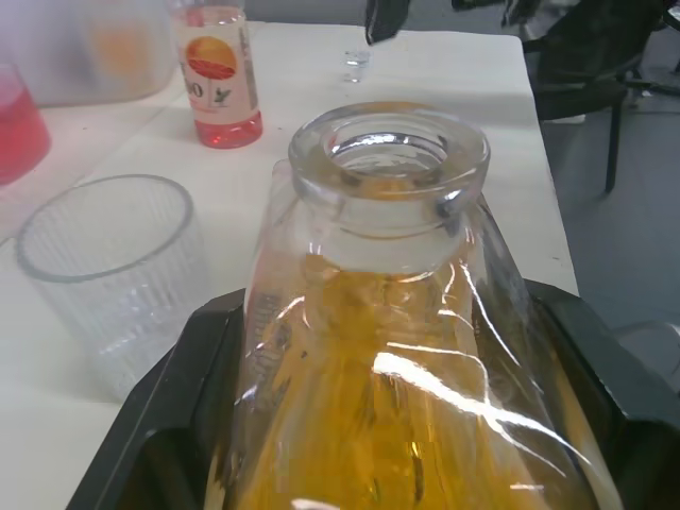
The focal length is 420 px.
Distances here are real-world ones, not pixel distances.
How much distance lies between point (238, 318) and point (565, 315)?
57 millimetres

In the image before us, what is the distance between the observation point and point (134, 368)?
0.624 ft

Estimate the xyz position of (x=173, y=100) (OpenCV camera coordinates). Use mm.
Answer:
(-192, -178, 481)

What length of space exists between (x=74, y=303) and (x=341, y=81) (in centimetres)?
42.5

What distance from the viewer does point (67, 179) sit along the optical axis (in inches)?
14.75

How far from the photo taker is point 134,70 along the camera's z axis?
435mm

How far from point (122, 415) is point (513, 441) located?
5.8 cm

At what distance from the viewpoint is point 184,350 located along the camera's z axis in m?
0.067

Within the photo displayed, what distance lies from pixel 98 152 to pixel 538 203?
0.407m

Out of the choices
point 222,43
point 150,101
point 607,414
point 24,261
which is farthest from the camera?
point 150,101

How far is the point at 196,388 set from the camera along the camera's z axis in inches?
2.40

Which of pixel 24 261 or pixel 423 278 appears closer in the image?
pixel 423 278

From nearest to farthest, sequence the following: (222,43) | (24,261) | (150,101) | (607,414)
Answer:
(607,414) < (24,261) < (222,43) < (150,101)

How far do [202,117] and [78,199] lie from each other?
219 mm

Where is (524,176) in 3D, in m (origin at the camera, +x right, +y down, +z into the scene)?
(0.161, -0.068, 0.365)

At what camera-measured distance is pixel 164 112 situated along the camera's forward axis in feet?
1.513

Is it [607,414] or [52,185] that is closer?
[607,414]

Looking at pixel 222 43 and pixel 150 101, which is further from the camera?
pixel 150 101

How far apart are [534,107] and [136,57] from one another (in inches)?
16.80

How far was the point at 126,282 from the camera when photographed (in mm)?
161

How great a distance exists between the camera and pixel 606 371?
0.062 m

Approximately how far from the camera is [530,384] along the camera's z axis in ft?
0.222

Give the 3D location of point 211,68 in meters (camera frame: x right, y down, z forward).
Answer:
(-0.105, -0.153, 0.343)
